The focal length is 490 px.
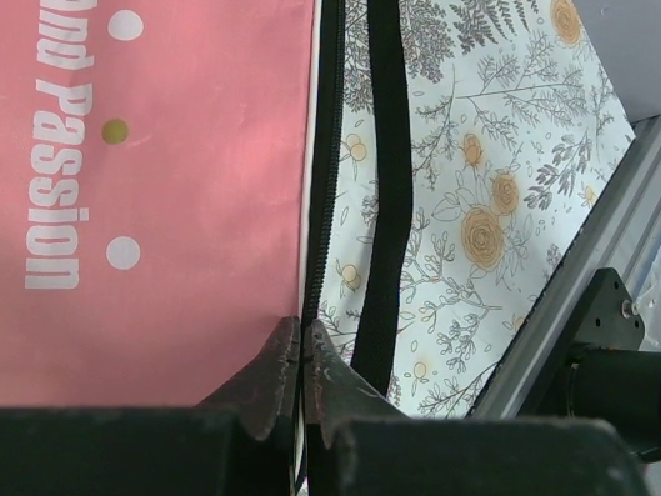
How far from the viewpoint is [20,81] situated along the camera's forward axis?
148 mm

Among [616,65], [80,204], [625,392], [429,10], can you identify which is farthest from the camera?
[616,65]

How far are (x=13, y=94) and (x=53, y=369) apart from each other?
0.09 m

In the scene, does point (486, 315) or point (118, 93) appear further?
point (486, 315)

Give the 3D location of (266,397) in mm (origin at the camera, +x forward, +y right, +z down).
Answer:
(84, -11, 26)

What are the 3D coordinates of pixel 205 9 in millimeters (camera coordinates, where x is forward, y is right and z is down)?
(172, -44, -84)

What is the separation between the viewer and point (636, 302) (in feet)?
1.34

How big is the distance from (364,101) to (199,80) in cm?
12.3

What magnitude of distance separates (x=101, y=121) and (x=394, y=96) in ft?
0.56

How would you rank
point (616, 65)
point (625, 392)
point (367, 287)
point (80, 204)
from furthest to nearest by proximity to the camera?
1. point (616, 65)
2. point (625, 392)
3. point (367, 287)
4. point (80, 204)

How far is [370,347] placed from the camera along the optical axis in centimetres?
23.6

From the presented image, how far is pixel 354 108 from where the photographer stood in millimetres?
265

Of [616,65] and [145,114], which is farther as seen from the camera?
[616,65]

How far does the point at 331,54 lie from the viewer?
0.648 ft

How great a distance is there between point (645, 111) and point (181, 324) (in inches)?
20.78

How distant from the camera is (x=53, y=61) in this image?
15.3 centimetres

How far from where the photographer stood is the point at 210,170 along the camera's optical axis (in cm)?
16.0

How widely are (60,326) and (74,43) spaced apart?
0.302 feet

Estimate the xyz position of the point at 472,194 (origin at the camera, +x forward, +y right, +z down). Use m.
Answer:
(0.311, 0.089, -0.033)

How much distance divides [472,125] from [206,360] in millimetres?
243

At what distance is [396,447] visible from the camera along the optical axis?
0.03 metres

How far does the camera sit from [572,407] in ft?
1.02

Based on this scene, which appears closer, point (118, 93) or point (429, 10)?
point (118, 93)
